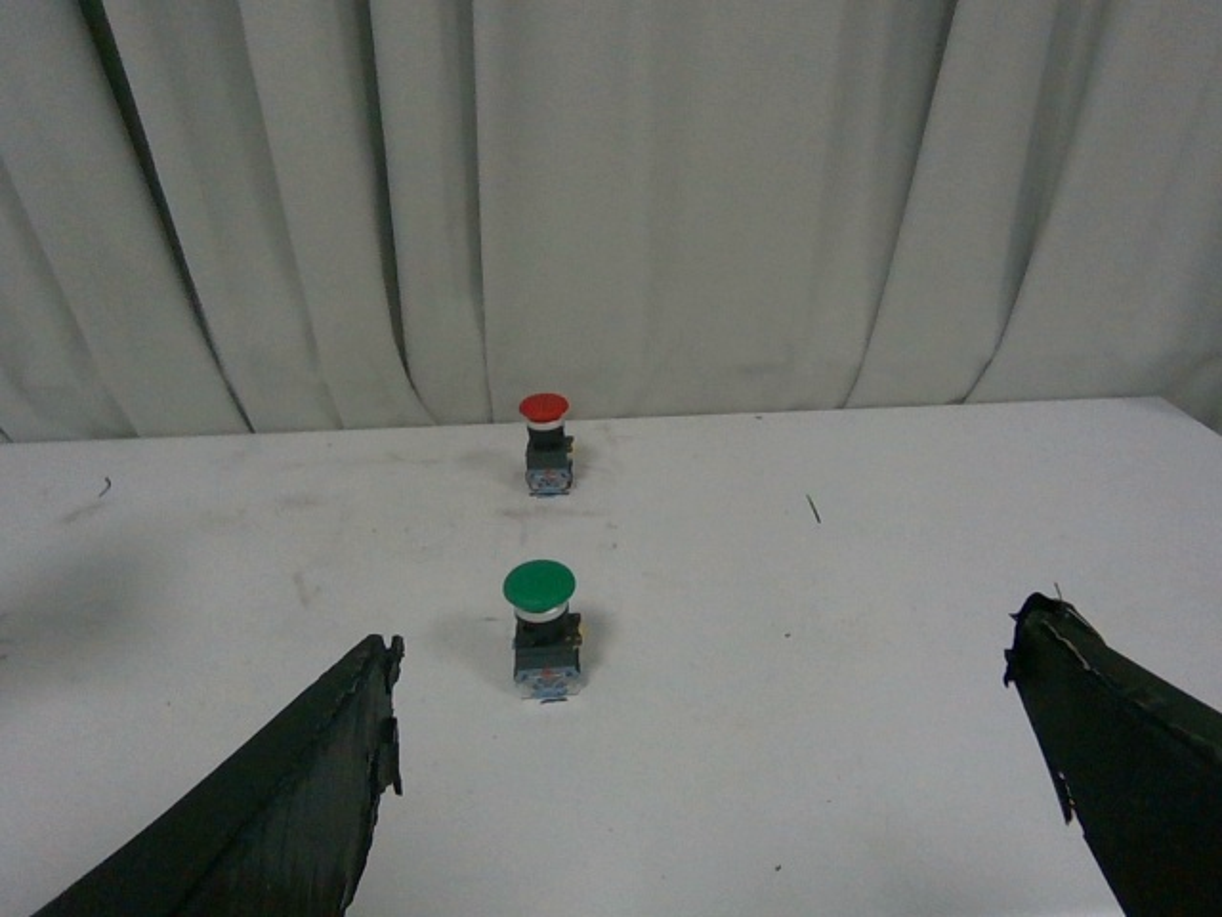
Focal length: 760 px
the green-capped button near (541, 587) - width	1.4in
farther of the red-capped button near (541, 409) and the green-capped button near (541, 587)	the red-capped button
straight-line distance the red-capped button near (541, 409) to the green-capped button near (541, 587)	8.4in
